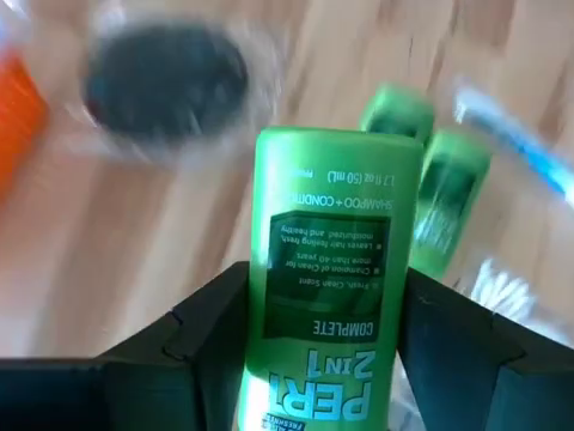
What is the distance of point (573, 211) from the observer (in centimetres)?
23.9

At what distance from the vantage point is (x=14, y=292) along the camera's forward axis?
0.697ft

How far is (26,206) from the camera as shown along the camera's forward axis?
22.1 cm

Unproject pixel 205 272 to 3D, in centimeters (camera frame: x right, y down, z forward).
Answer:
(-4.7, 3.2, 22.0)

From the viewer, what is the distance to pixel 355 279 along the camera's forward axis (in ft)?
0.29

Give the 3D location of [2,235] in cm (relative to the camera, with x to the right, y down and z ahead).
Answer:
(-16.2, 1.1, 21.7)

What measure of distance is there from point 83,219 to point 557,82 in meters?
0.31

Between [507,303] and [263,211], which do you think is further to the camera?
[507,303]

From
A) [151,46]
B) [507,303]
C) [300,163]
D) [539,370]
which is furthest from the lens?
[151,46]

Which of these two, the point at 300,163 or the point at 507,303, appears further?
the point at 507,303

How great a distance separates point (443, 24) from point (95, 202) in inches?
9.79

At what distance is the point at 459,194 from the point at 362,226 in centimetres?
14.8

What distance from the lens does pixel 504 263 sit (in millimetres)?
230

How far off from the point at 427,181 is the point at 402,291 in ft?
0.46

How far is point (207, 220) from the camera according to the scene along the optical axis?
22.6 centimetres

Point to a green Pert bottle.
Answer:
(330, 241)

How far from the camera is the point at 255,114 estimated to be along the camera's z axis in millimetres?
238

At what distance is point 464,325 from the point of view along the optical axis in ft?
0.23
